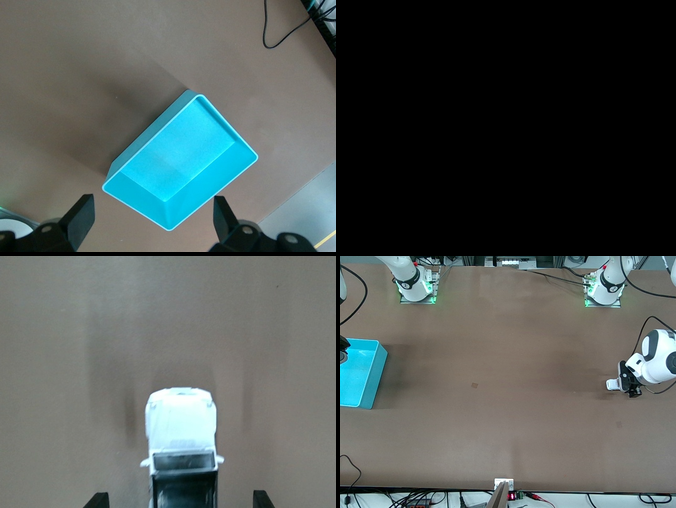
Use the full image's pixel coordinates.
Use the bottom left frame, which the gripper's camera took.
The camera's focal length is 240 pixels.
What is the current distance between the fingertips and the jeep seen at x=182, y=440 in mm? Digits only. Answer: 38
